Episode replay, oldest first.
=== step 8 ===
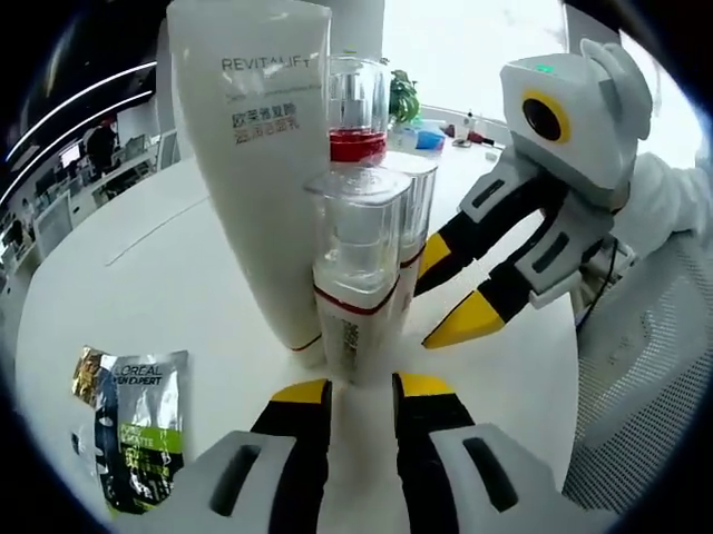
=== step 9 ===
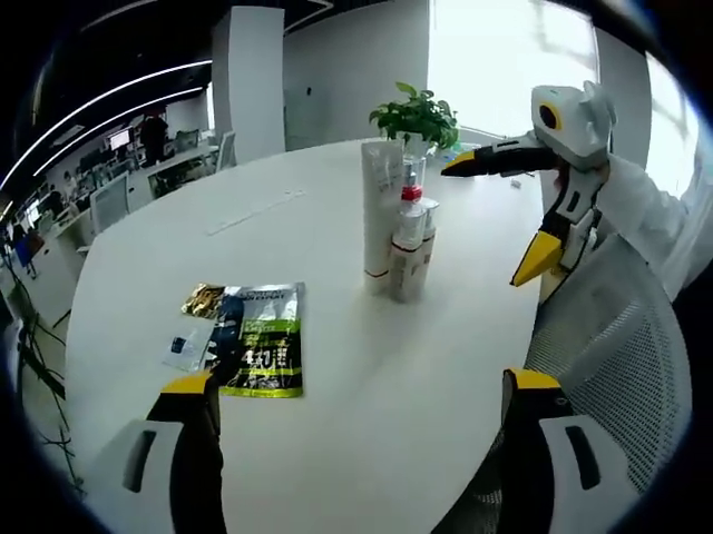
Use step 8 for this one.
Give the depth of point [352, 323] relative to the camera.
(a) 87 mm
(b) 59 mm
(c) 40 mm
a
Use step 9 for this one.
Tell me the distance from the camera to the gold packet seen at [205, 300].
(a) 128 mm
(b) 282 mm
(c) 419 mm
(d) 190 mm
b
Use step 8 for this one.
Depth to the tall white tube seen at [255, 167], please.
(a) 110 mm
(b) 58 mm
b
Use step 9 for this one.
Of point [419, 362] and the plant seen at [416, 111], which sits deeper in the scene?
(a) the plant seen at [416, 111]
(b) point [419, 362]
a
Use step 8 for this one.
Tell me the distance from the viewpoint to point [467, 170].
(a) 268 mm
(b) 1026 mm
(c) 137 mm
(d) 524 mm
d
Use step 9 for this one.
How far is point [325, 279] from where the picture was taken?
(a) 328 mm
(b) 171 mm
a
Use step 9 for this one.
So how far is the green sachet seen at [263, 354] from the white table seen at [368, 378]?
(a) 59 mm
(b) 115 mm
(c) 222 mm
b
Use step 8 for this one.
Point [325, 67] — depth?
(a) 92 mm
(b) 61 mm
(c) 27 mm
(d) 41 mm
b
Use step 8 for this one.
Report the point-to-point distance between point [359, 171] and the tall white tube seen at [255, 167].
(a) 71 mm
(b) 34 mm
b
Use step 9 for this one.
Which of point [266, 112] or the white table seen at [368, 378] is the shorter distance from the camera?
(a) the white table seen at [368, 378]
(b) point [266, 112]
a
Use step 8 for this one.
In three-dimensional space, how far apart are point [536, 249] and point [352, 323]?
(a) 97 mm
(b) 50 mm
a
